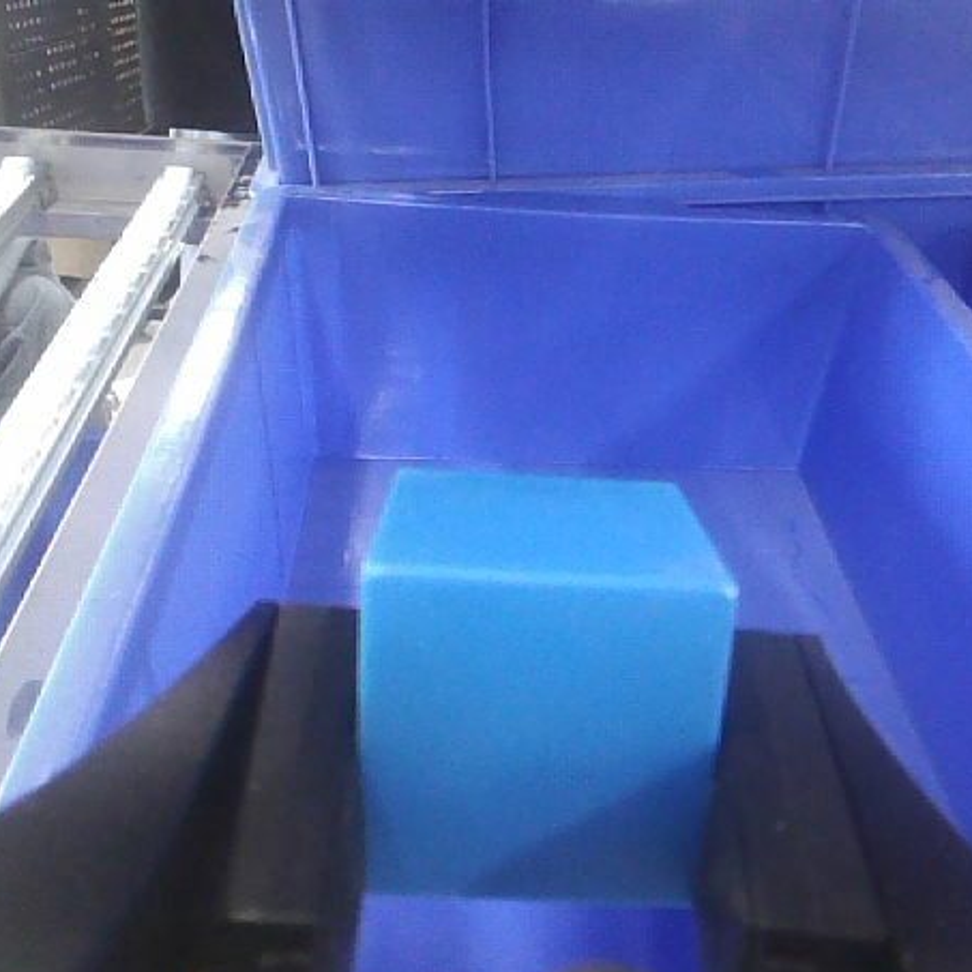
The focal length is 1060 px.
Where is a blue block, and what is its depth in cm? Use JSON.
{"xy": [548, 631], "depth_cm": 9.5}
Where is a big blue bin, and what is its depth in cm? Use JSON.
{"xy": [902, 505], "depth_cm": 53.7}
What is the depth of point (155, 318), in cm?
89.9
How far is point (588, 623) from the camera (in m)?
0.094
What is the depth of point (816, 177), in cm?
60.1
